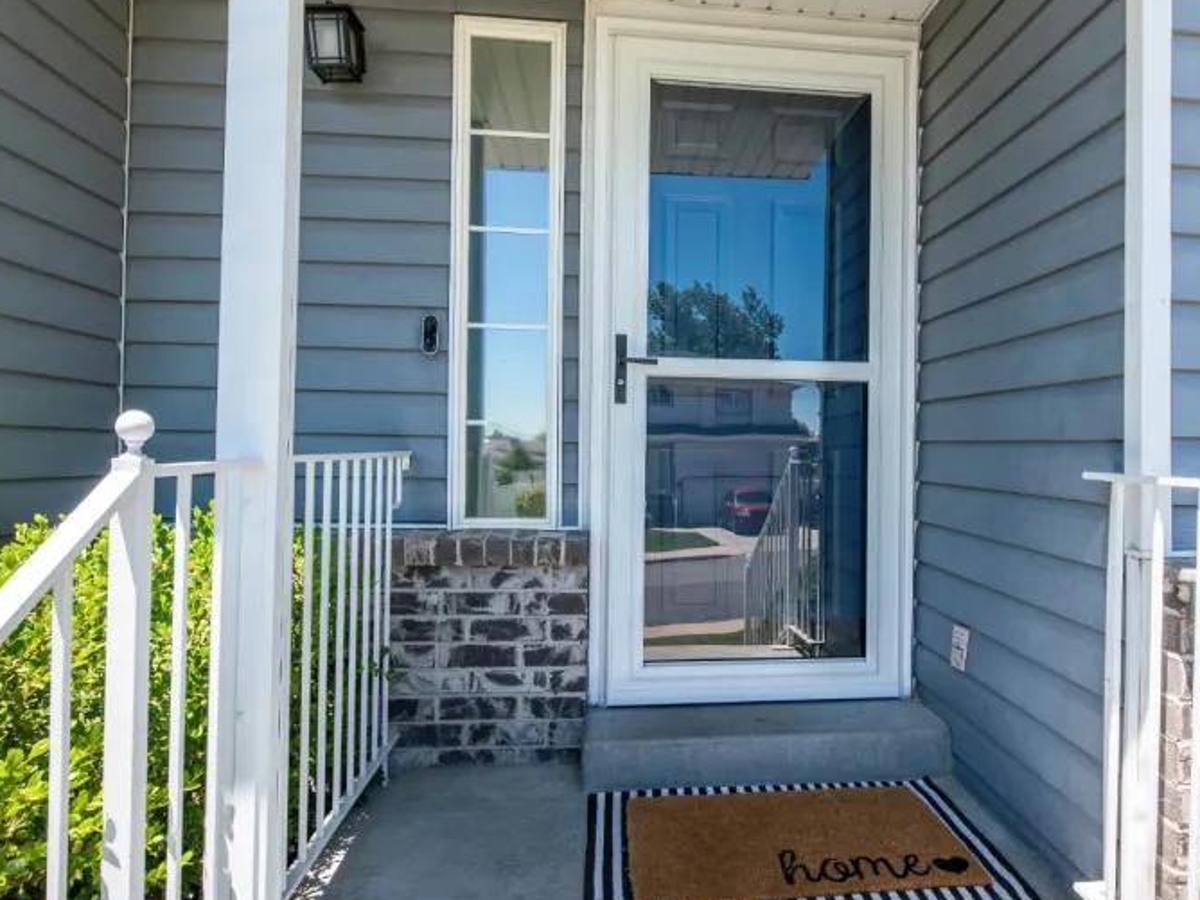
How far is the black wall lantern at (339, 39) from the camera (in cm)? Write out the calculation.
Edges: (335, 4), (335, 83)
Real size ~ 24.1 cm
Size in the image = 83 - 4 = 79 px
Focal length ~ 800 px
Depth = focal length * real size / size in the image = 800 * 24.1 / 79 = 244.1 cm
